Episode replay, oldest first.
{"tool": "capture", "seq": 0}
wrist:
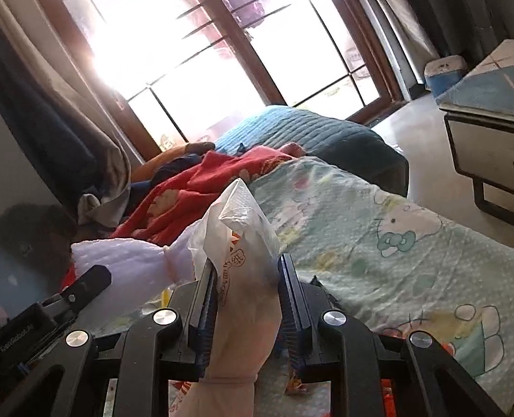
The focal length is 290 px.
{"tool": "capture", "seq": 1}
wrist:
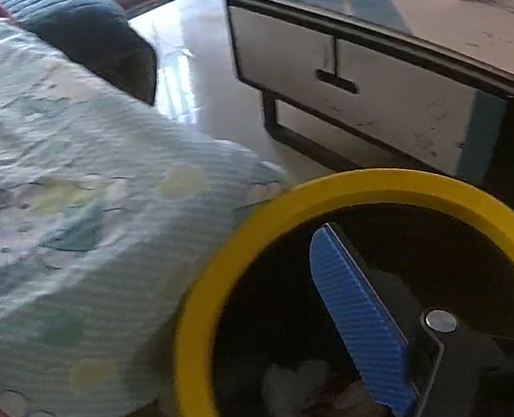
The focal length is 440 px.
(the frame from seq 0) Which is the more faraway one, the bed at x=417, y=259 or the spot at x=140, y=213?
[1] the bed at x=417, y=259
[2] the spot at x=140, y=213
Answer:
[2] the spot at x=140, y=213
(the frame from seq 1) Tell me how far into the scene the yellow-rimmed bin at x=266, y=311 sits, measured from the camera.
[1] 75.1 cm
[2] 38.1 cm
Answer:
[2] 38.1 cm
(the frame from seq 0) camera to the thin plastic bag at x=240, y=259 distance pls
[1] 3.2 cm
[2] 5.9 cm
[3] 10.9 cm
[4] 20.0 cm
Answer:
[3] 10.9 cm
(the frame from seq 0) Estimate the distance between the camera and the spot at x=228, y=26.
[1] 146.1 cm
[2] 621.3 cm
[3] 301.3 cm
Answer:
[1] 146.1 cm
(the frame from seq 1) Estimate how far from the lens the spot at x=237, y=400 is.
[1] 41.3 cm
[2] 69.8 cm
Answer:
[1] 41.3 cm
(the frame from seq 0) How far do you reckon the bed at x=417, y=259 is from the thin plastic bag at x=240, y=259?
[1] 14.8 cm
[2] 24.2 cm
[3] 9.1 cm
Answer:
[2] 24.2 cm
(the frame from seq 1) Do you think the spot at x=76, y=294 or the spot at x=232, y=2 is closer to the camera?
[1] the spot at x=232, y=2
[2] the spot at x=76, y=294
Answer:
[2] the spot at x=76, y=294
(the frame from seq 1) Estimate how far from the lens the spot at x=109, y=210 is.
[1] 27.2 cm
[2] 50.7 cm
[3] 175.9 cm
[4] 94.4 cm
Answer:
[1] 27.2 cm
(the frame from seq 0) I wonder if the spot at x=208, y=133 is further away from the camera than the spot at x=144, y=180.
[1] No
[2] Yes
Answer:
[2] Yes
